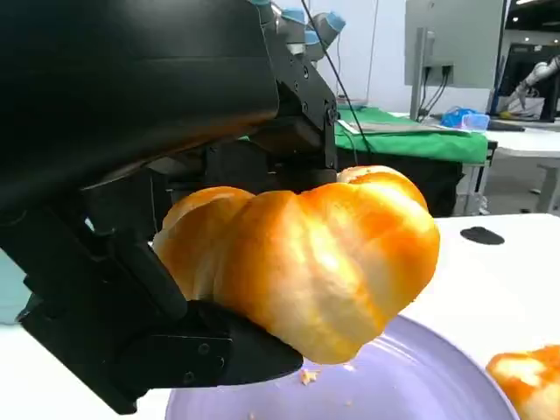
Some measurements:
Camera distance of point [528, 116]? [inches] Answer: Approximately 80.8 in.
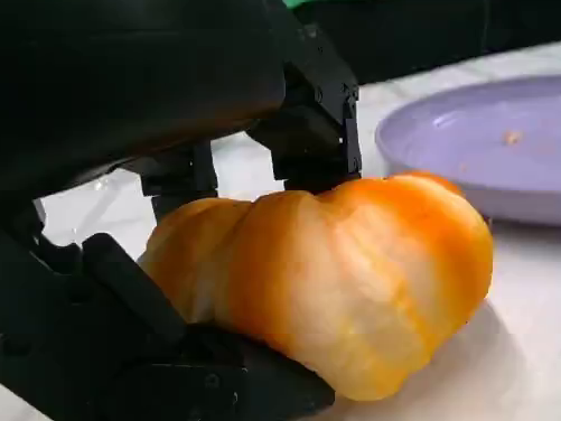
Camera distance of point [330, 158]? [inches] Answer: Approximately 5.5 in.
